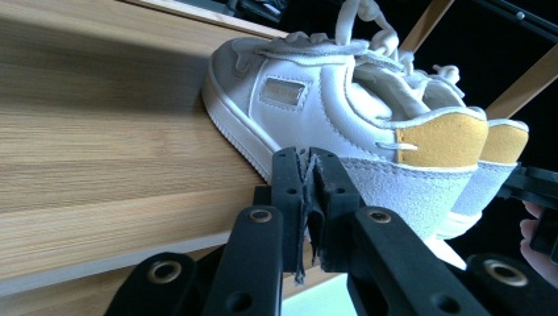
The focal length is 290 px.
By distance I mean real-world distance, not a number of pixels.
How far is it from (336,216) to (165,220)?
2.50 inches

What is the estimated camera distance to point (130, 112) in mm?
139

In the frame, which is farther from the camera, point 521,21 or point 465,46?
point 465,46

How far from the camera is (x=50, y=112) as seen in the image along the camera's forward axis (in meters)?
0.12

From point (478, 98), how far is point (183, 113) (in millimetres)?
1149

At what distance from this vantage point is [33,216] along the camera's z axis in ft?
0.28

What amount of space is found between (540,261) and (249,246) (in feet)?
0.75

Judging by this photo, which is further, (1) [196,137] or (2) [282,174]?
(1) [196,137]

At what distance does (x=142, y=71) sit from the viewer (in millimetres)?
166

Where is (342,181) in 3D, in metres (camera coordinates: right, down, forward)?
(0.019, 0.007, 0.083)

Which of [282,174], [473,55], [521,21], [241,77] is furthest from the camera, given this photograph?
[473,55]

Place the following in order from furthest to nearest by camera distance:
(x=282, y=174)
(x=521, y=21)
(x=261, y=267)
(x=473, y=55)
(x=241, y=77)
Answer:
1. (x=473, y=55)
2. (x=521, y=21)
3. (x=241, y=77)
4. (x=282, y=174)
5. (x=261, y=267)

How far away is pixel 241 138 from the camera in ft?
0.45

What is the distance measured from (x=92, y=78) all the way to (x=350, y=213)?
144mm

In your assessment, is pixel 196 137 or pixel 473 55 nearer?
pixel 196 137

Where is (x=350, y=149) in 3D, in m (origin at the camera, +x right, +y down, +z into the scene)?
(0.027, -0.003, 0.110)

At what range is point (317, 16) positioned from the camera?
1.41 metres

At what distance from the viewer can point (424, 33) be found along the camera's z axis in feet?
1.14

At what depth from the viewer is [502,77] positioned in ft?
3.12

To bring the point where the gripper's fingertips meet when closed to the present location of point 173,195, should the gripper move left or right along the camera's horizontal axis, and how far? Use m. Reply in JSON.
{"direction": "left", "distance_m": 0.051}

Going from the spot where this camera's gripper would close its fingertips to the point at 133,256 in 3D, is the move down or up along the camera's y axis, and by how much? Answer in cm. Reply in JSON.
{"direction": "down", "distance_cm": 2.5}

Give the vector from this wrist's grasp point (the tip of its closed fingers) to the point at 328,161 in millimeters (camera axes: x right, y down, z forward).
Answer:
(7, -6, -19)

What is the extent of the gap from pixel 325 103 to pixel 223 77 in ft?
0.22

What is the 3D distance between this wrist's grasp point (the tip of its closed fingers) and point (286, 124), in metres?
0.03

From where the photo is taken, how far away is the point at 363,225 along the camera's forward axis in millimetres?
67

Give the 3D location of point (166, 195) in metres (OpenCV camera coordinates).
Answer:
(-0.044, 0.015, 0.111)

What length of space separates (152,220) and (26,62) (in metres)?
0.10
